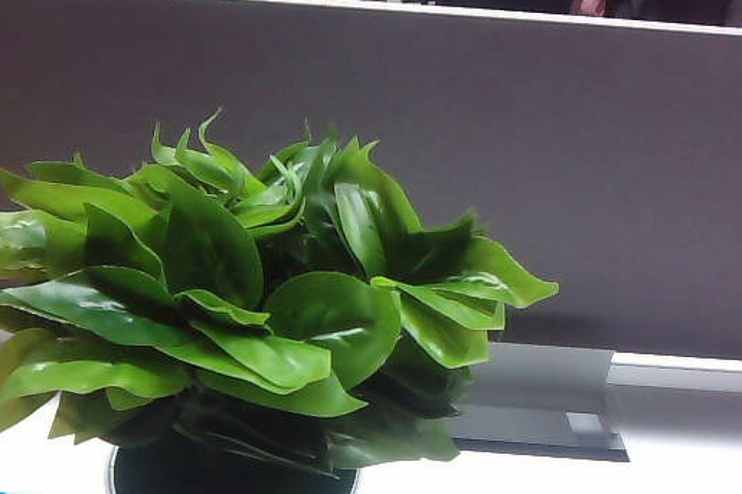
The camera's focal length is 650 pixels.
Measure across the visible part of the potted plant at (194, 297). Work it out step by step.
Physical span ≈ 21.7 cm
Endpoints: (28, 166), (400, 459)
Span in the image = √((400 - 28)² + (459 - 166)²) = 474 px
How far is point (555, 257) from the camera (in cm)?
63.3
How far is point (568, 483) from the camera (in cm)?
58.4
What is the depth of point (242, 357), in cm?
23.8
